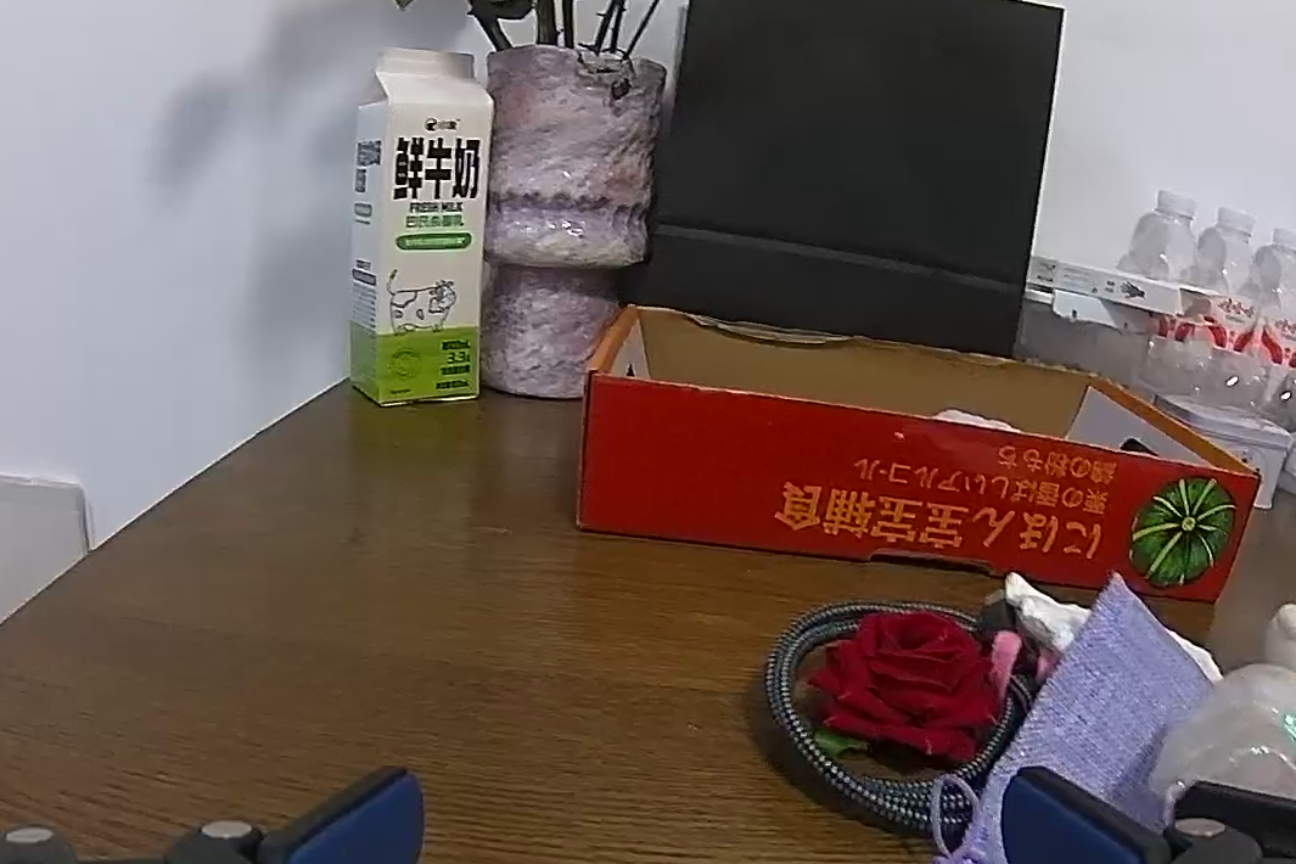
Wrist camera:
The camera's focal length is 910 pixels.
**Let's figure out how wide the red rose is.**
approximately 52 millimeters

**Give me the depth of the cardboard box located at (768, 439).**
approximately 381 millimeters

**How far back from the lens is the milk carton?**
approximately 498 millimeters

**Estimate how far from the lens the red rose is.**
approximately 256 millimeters

